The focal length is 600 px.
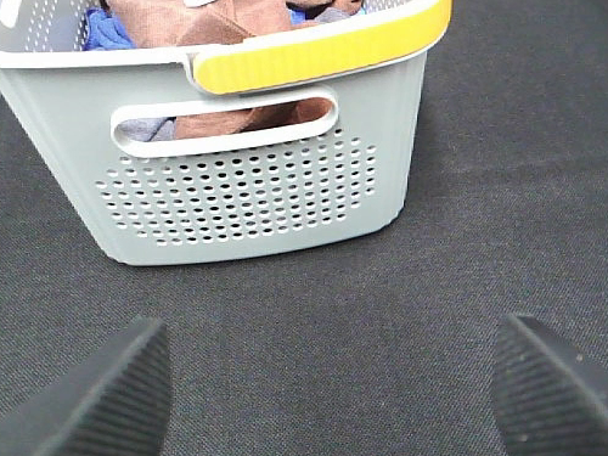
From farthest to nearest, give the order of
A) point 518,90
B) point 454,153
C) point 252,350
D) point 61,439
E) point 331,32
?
point 518,90 → point 454,153 → point 252,350 → point 331,32 → point 61,439

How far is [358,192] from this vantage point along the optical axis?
39.4cm

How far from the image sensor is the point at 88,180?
354mm

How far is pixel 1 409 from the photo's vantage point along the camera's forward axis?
1.250 ft

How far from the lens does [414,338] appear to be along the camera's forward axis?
0.391m

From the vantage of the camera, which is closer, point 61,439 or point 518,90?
point 61,439

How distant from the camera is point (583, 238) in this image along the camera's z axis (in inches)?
16.94

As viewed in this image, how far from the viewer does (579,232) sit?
434mm

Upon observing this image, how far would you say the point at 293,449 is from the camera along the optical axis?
35.3 cm

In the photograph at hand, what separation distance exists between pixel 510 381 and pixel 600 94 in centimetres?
49.4

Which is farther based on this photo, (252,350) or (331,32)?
(252,350)

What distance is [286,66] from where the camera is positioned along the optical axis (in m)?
0.287

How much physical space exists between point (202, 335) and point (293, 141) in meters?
0.147

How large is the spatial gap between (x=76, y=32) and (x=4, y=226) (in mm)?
164

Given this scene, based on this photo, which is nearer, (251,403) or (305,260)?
(251,403)

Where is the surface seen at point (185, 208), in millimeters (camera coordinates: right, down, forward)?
(-74, -12, 379)

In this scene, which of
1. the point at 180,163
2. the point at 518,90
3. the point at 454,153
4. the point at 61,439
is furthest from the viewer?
the point at 518,90

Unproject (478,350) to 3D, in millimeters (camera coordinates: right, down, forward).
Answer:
(111, 78, 383)

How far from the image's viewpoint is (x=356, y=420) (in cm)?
36.1

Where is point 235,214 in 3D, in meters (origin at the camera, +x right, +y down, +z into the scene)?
(-0.044, -0.009, 0.390)

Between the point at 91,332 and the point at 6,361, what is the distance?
0.174 ft

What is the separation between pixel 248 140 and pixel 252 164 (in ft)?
0.072

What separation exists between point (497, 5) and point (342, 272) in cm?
37.6
